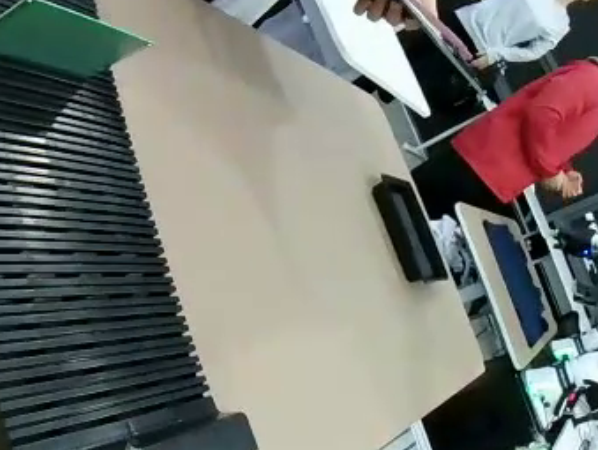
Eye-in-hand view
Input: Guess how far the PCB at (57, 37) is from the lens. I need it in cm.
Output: 42.0 cm
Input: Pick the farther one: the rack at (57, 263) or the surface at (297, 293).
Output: the surface at (297, 293)
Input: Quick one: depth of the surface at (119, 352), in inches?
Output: 15.5 in
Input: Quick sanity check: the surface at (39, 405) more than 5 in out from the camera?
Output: yep
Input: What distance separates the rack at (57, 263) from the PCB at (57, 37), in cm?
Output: 16.2 cm
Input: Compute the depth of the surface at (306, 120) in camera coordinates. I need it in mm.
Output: 905 mm
